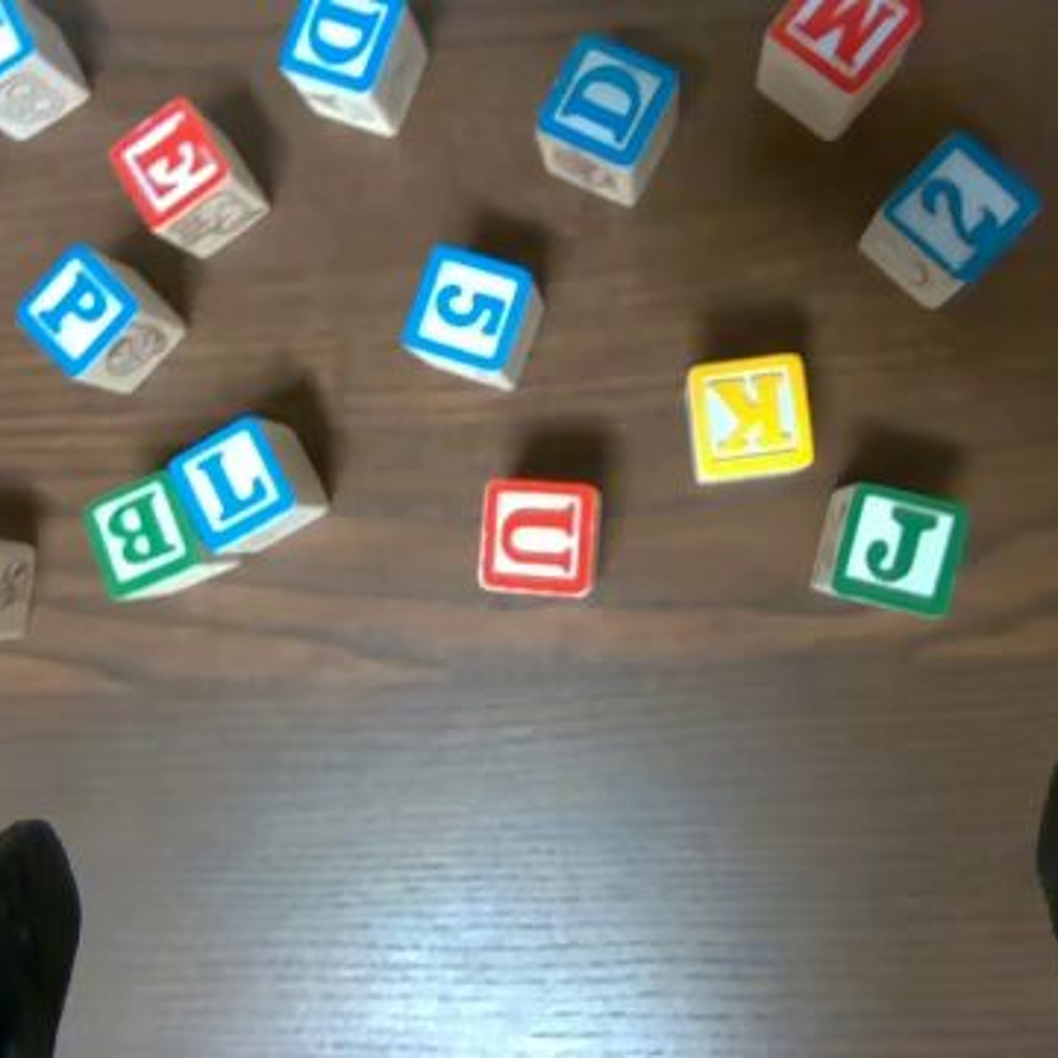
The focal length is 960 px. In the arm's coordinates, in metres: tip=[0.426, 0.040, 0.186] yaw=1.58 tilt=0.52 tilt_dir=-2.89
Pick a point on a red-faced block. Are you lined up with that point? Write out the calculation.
Red-faced block: pixel (542, 524)
Going straight down, the gripper lands at: (611, 689)
Offset right in the picture ≈ -0.018 m
Offset up in the picture ≈ 0.047 m
Picture right, in the arm's axes = (cos(yaw), sin(yaw)) = (cos(1.58), sin(1.58)) = (-0.009, 1.000)
Picture up, in the arm's axes = (-sin(yaw), cos(yaw)) = (-1.000, -0.009)
Move = offset right × picture right + offset up × picture up = -0.018 × (-0.009, 1.000) + 0.047 × (-1.000, -0.009) = (-0.047, -0.018) m
Target = tip + move = (0.426, 0.040) + (-0.047, -0.018) = (0.379, 0.022) m
Length of the move = √((-0.047)² + (-0.018)²) = 0.050 m
Lined up (within 0.02 m)? 0.050 ≥ 0.02, so no
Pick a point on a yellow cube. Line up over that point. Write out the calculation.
Yellow cube: pixel (750, 412)
Going straight down, the gripper lands at: (611, 689)
Offset right in the picture ≈ 0.039 m
Offset up in the picture ≈ 0.077 m
Picture right, in the arm's axes = (cos(yaw), sin(yaw)) = (cos(1.58), sin(1.58)) = (-0.009, 1.000)
Picture up, in the arm's axes = (-sin(yaw), cos(yaw)) = (-1.000, -0.009)
Move = offset right × picture right + offset up × picture up = 0.039 × (-0.009, 1.000) + 0.077 × (-1.000, -0.009) = (-0.077, 0.038) m
Target = tip + move = (0.426, 0.040) + (-0.077, 0.038) = (0.349, 0.078) m
Length of the move = √((-0.077)² + 0.038²) = 0.086 m
Lined up before the move (within 0.02 m)? 0.086 ≥ 0.02, so no
